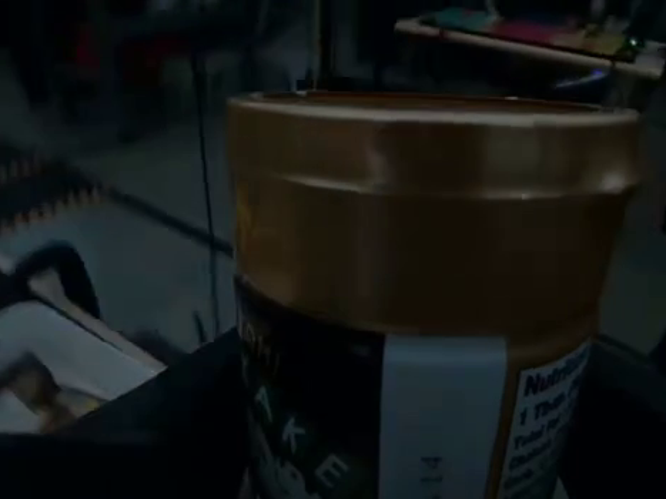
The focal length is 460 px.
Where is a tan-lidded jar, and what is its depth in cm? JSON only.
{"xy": [431, 206], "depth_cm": 5.3}
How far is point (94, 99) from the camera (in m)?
3.472
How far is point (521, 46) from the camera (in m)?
2.105
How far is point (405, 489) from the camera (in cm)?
6.5
